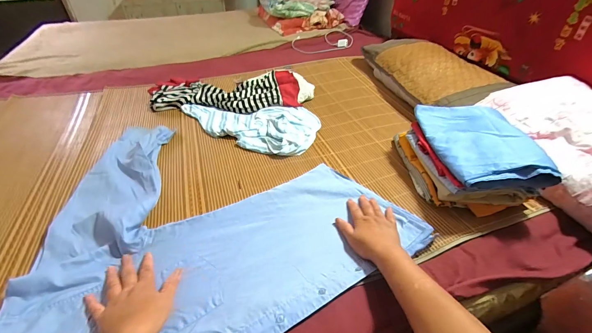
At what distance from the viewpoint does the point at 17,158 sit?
0.709 meters

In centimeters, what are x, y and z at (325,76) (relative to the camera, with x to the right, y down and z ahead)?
(12.1, -37.0, 116.5)

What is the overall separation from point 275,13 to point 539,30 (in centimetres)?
118.6

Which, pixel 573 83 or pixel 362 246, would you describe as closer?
pixel 362 246

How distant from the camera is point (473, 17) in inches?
40.49

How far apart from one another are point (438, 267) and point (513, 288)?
0.130 m

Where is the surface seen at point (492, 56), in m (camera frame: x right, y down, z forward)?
(0.696, -0.391, 1.001)

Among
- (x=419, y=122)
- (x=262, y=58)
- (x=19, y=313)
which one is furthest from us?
(x=262, y=58)

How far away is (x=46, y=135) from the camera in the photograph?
2.602 feet

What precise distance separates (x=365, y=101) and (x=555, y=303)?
757 mm

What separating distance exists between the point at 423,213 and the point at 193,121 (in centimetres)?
69.8

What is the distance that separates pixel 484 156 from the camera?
555 millimetres

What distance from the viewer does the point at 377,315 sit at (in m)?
0.556

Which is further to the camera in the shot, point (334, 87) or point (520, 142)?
point (334, 87)

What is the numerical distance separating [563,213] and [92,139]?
3.772 feet

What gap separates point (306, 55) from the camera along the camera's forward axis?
4.308 ft

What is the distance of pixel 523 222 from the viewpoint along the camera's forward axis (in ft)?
1.846

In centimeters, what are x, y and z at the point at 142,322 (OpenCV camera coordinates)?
(-20.8, 21.2, 38.2)

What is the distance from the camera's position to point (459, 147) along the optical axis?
0.602 m

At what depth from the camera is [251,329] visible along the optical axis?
16.06 inches

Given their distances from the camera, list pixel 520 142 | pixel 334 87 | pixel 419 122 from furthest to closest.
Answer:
pixel 334 87 → pixel 419 122 → pixel 520 142

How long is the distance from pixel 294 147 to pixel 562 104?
2.193 feet
